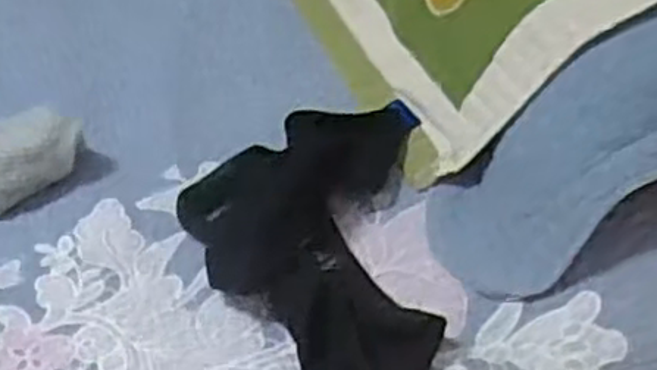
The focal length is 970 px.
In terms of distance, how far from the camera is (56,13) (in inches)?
28.30

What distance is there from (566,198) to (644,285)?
0.061 meters

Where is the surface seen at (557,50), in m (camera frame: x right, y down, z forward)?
(0.119, -0.070, 0.548)

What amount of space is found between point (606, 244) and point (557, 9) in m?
0.129

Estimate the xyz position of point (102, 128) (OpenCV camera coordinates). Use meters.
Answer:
(-0.149, -0.038, 0.630)

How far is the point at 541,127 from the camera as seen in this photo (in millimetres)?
547

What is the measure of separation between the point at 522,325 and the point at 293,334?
0.395 feet

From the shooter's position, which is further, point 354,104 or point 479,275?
point 354,104

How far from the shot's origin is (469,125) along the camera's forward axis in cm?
57.6

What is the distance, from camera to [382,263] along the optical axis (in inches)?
21.80

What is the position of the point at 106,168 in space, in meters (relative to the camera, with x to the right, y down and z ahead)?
(-0.141, -0.011, 0.605)

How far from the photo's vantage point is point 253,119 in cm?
62.4

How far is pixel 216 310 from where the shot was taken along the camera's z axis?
1.725ft

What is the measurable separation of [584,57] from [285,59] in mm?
201

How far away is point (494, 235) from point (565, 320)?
0.057m

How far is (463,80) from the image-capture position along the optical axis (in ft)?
1.993

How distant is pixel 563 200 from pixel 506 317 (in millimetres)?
68

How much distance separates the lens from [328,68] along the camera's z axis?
654mm

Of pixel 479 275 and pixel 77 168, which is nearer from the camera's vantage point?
pixel 479 275

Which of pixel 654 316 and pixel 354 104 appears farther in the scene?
pixel 354 104

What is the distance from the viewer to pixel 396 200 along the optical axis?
1.898ft
